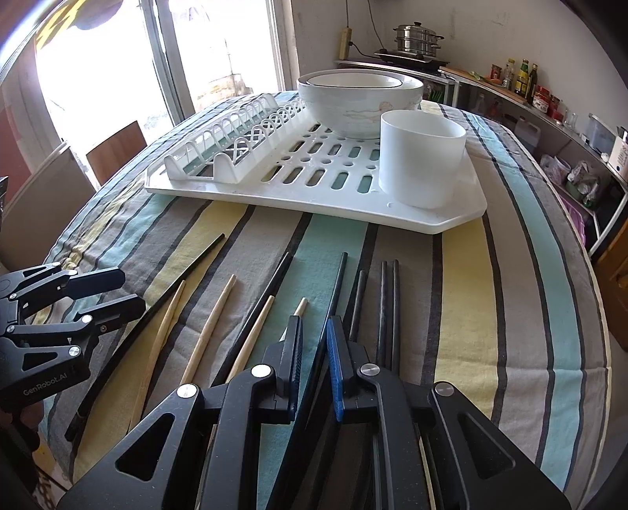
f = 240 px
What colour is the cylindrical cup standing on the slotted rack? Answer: The cup is white.
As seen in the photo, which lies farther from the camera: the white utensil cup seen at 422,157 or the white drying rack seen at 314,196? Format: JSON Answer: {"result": "white drying rack"}
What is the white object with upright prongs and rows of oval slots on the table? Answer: A dish drying rack
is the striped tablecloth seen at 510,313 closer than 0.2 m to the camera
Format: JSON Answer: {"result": true}
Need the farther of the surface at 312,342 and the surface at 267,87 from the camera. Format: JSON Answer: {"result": "surface at 267,87"}
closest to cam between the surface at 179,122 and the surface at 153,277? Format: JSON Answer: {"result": "surface at 153,277"}
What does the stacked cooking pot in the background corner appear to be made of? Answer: The cooking pot appears to be made of metal.
